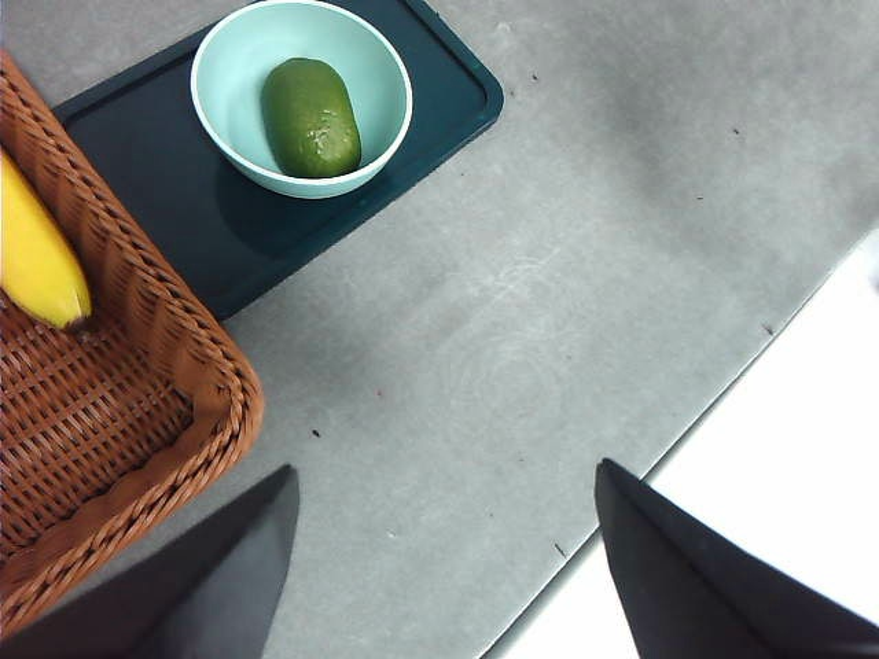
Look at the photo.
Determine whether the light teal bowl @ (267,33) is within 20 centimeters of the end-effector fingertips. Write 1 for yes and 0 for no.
0
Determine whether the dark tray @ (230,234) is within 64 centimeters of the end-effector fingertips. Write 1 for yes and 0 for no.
1
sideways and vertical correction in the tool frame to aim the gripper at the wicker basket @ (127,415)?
left: 17.2 centimeters, down: 8.8 centimeters
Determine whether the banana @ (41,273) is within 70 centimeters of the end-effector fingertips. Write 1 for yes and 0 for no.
1
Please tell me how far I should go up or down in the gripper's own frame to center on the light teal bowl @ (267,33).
up: 10.6 centimeters
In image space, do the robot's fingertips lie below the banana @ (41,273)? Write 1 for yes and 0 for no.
1
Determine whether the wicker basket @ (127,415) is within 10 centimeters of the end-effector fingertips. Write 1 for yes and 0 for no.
0
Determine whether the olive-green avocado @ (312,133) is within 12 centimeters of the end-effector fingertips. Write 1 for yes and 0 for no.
0
